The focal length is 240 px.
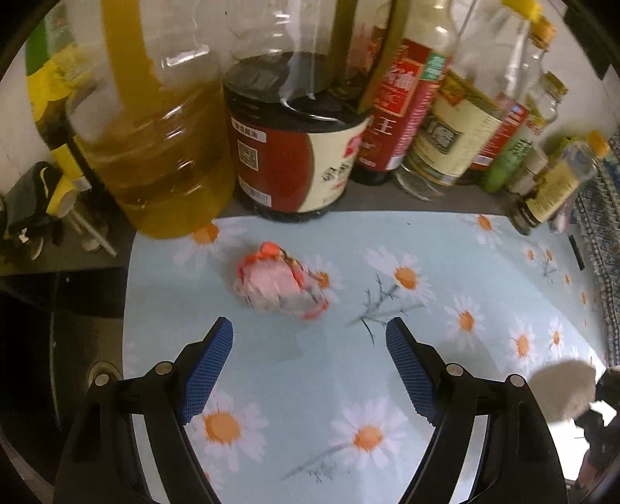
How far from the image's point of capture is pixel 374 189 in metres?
0.23

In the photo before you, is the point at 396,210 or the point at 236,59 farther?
the point at 396,210

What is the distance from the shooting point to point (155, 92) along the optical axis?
82 millimetres

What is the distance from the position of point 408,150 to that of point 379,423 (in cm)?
23.4

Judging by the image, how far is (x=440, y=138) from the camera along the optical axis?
160mm

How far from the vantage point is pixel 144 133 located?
98mm

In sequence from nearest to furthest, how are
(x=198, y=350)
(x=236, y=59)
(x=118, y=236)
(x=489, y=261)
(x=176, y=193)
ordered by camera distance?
(x=198, y=350)
(x=236, y=59)
(x=176, y=193)
(x=118, y=236)
(x=489, y=261)

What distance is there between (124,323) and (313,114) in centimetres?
20.2

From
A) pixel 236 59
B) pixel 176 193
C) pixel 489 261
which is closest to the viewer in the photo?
pixel 236 59

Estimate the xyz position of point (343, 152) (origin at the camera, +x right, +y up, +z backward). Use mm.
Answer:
(20, 67, -139)

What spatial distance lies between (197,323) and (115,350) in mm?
83

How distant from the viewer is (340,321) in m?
0.17

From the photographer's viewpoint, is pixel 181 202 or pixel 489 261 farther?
pixel 489 261

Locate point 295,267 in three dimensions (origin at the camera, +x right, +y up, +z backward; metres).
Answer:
(-0.010, -0.005, -0.146)

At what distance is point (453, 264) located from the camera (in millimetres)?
204

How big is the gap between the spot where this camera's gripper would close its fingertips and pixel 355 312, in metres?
0.06

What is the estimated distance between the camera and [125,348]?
0.450ft

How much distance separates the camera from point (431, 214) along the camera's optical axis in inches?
8.86

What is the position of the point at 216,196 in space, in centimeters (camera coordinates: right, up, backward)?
(-7.9, 5.2, -18.4)

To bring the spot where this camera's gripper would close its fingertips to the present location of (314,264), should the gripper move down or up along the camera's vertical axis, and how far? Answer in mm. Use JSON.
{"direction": "up", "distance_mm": 31}

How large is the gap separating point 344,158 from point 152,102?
123 millimetres

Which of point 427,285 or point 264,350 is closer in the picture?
point 264,350

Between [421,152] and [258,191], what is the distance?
0.15 m

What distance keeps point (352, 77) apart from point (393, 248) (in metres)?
0.14

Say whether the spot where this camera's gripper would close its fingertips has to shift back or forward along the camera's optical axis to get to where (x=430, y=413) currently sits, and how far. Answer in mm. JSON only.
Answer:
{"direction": "back", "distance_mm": 69}

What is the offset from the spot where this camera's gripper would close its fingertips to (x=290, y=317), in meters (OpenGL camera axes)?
(-0.015, -0.007, -0.038)

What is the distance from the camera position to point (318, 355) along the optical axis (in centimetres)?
16.0
